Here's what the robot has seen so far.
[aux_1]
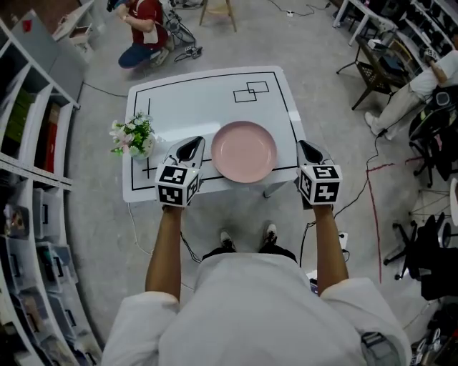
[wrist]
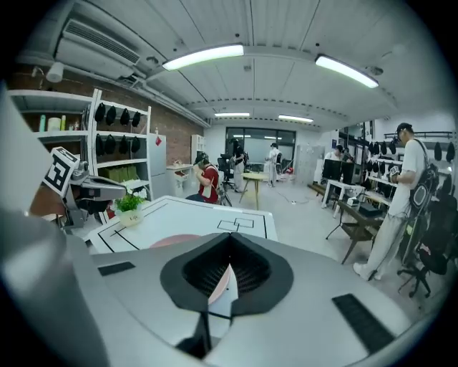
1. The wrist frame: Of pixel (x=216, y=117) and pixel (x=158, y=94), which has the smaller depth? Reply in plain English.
Pixel (x=158, y=94) is closest.
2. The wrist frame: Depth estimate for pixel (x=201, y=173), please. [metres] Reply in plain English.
Looks like 1.73 meters.
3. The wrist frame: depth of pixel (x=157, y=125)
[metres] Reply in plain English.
Pixel (x=157, y=125) sits about 2.52 meters away.
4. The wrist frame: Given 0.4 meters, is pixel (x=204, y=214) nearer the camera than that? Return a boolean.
False
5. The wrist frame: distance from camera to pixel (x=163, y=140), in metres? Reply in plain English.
2.10 meters or so.
